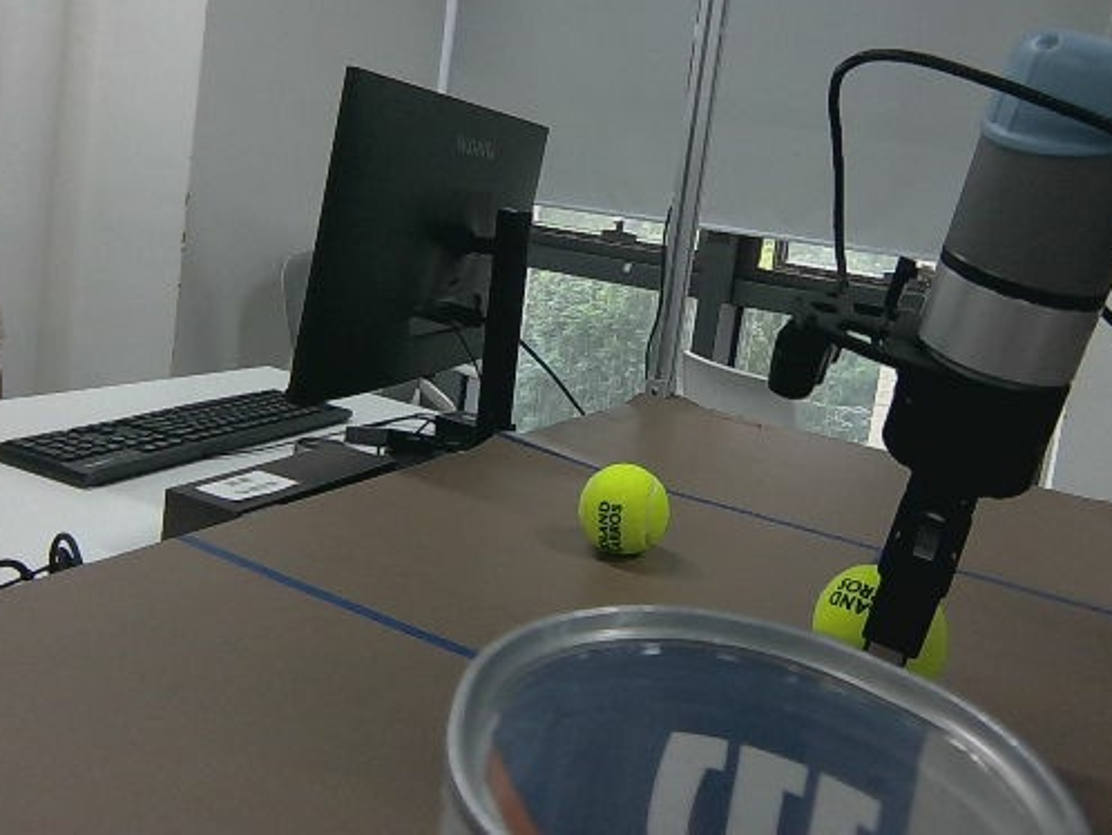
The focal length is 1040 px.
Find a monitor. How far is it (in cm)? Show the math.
Position in the image: (434, 175)
Opposite edges: (402, 381), (452, 99)
Span in pixels = √((452 − 402)² + (381 − 99)²) = 286 px
Real span ≈ 30.9 cm
Distance = focal length × real span ÷ span in pixels = 1040 × 30.9 ÷ 286 = 112.4 cm
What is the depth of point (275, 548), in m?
0.696
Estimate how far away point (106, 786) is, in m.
0.424
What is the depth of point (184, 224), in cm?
216.4
